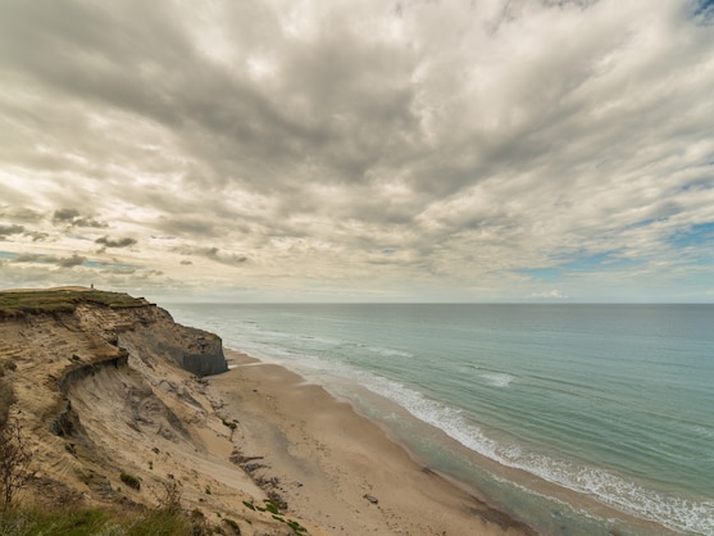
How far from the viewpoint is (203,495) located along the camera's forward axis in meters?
14.4

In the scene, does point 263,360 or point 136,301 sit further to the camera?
point 263,360

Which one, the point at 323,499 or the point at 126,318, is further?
the point at 126,318

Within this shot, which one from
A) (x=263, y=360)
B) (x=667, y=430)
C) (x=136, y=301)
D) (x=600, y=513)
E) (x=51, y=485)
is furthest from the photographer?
(x=263, y=360)

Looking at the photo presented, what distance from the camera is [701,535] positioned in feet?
56.8

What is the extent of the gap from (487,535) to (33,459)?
65.3 feet

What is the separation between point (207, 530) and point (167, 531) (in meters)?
2.83

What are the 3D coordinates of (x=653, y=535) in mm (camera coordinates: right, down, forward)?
(15388, 13942, 17497)

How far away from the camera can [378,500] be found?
2045 cm

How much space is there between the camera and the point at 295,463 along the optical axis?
79.8 ft

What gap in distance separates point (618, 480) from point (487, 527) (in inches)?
417

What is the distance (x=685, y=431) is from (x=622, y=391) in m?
12.0

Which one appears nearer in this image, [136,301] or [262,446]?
[262,446]

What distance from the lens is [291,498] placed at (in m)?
19.8

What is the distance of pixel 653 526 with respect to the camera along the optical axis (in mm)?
17994

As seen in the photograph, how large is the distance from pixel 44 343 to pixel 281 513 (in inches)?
722

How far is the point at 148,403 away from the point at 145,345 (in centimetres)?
1778

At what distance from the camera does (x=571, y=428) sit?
29.5 meters

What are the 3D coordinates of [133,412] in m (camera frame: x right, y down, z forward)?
(-13.99, 9.11, 21.32)

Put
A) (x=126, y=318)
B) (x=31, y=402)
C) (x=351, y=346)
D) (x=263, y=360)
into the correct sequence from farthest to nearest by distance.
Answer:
(x=351, y=346) → (x=263, y=360) → (x=126, y=318) → (x=31, y=402)

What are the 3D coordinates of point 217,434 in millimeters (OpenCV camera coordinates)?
(-11169, 13351, 27133)

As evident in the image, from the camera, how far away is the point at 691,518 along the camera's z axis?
60.7ft

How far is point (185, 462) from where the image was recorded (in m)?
18.6
